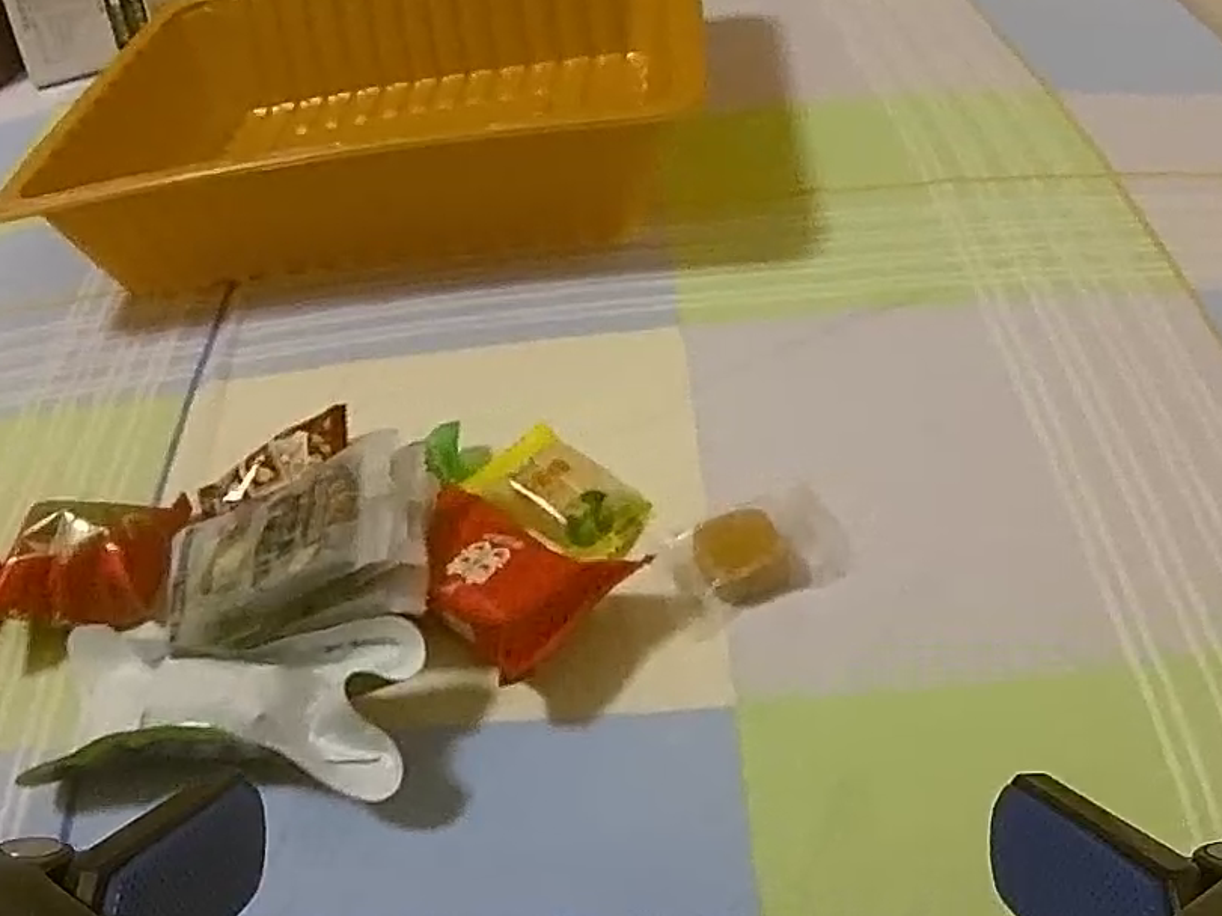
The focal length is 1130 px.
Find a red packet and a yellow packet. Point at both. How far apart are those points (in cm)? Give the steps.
Red packet: pixel (499, 588), depth ≈ 26.2 cm
Yellow packet: pixel (558, 493), depth ≈ 29.5 cm
Difference in the image plane ≈ 2.6 cm
Depth difference = 29.5 − 26.2 = 3.3 cm
Straight-line distance = √(difference in the image plane² + depth difference²) = √(2.6² + 3.3²) = 4.2 cm
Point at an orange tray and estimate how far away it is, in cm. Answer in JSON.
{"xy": [442, 133], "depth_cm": 34.3}
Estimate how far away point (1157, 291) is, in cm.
34.4
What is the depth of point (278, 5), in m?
0.49
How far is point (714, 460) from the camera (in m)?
0.32
